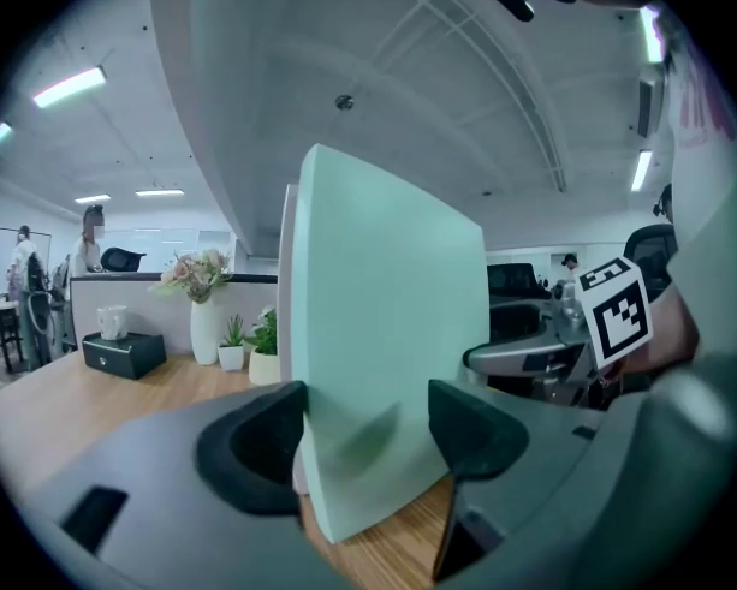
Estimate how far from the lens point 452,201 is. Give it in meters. 3.978 m.
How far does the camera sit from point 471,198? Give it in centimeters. 375.9 cm.
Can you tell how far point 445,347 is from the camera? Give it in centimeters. 12.5 cm.
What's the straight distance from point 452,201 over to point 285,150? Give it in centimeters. 383.7 cm.
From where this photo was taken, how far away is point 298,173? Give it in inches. 123.4 in.
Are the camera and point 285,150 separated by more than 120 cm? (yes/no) Yes.
